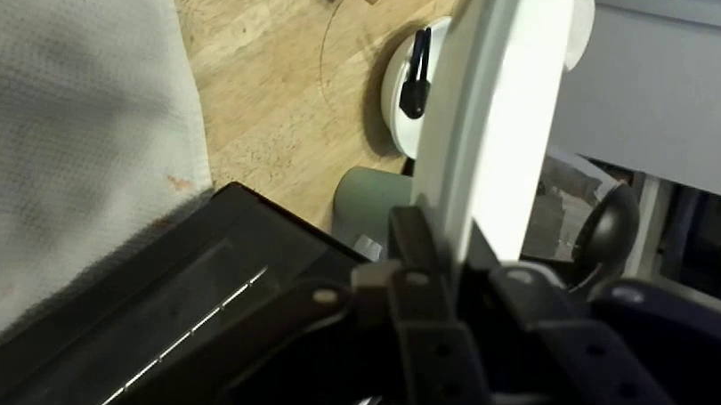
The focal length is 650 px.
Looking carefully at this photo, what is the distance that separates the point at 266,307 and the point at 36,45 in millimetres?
281

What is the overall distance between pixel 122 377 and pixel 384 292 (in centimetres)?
27.8

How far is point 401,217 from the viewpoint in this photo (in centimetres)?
15.8

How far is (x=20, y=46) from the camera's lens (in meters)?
0.322

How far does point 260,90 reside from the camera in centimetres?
48.4

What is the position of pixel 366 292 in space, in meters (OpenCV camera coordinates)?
(0.001, 0.017, 0.127)

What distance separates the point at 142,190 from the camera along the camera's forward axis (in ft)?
1.381

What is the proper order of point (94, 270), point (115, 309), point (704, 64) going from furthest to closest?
point (704, 64) > point (94, 270) > point (115, 309)

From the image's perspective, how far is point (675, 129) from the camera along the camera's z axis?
1.657 metres

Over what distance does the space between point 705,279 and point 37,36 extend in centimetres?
213.5

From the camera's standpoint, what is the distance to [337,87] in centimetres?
56.0

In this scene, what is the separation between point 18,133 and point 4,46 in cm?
4.7

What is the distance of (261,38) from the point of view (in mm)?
465

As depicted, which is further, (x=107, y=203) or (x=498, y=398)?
(x=107, y=203)

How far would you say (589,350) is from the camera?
0.102 meters

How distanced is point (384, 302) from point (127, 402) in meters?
0.049

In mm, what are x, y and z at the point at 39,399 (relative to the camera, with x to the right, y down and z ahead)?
(-169, 104, 338)

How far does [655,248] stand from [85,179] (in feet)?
6.450

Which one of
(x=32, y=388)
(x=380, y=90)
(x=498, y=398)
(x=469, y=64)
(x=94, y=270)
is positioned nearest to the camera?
(x=498, y=398)

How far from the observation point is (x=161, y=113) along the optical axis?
0.412 metres

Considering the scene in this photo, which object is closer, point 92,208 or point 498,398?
point 498,398

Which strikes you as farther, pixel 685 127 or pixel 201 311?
pixel 685 127

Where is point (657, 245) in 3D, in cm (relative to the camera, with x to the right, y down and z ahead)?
(87.9, 12.5, 202.3)
